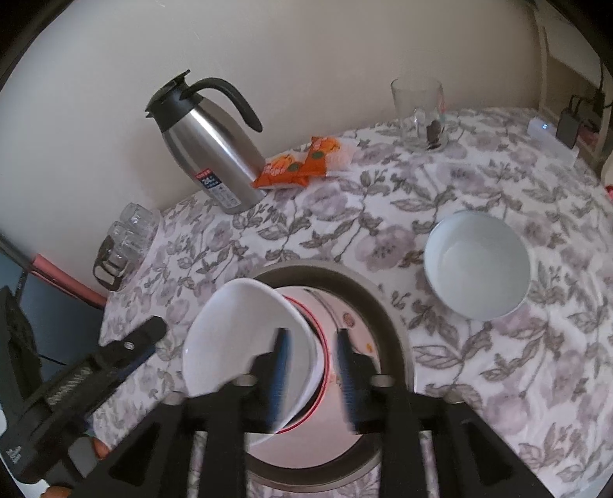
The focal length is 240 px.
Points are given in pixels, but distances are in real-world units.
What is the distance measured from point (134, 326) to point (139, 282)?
12.2cm

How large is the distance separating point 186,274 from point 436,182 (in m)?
0.456

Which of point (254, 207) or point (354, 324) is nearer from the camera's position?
point (354, 324)

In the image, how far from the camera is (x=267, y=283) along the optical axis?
0.823ft

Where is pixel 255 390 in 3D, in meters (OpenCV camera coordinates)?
(-0.018, 0.047, 0.069)

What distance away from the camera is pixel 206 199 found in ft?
1.731

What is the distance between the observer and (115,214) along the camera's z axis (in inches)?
24.53

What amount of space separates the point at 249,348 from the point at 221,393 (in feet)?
0.296

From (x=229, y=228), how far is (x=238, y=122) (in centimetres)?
23.4

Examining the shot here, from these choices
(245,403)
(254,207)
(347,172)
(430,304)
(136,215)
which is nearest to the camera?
(245,403)

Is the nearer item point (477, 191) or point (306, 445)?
point (306, 445)

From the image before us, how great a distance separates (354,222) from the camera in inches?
12.59

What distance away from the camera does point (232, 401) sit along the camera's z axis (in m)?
0.062

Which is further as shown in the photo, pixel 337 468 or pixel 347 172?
pixel 347 172

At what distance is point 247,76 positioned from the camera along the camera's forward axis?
0.369 m

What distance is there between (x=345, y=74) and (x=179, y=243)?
19.45 inches

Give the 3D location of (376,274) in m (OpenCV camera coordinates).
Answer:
(0.081, 0.029, 0.269)

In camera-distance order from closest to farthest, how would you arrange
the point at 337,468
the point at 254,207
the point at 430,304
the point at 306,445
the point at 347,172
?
1. the point at 337,468
2. the point at 306,445
3. the point at 430,304
4. the point at 347,172
5. the point at 254,207

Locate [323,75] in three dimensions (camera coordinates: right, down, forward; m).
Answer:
(0.031, -0.336, 0.375)

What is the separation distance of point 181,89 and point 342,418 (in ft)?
1.489

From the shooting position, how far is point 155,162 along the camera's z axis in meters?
0.506

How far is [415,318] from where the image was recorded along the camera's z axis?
22.4 centimetres

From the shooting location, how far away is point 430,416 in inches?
2.18
